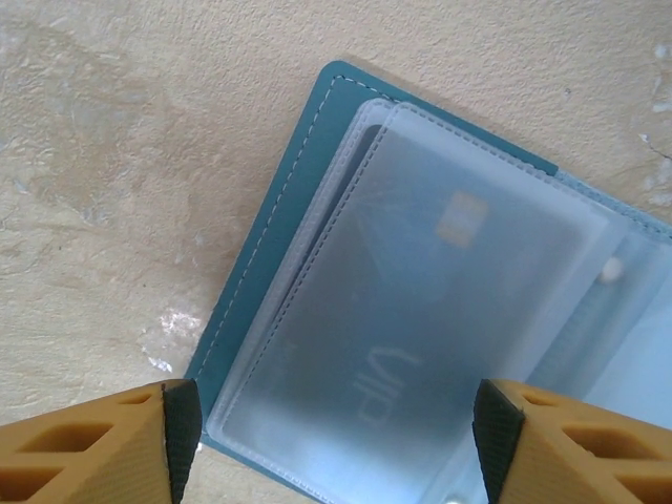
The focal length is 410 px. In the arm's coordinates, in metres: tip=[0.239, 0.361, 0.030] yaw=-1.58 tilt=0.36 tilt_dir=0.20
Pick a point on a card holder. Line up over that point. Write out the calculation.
Card holder: at (275, 236)
Going straight down, the gripper lands at: (339, 384)
Gap right in the image ~ -0.015 m
Gap up in the image ~ 0.036 m
Image right, in the arm's axes = (cos(yaw), sin(yaw)) = (cos(-1.58), sin(-1.58)) = (-0.009, -1.000)
Image up, in the arm's axes = (-sin(yaw), cos(yaw)) = (1.000, -0.009)
Move = gap right * image right + gap up * image up = -0.015 * (-0.009, -1.000) + 0.036 * (1.000, -0.009) = (0.036, 0.015) m
Target = tip + move = (0.239, 0.361) + (0.036, 0.015) = (0.275, 0.376) m
Length of the move = sqrt(0.036**2 + 0.015**2) = 0.039 m
Lined up to begin with (within 0.02 m)? 0.039 >= 0.02, so no
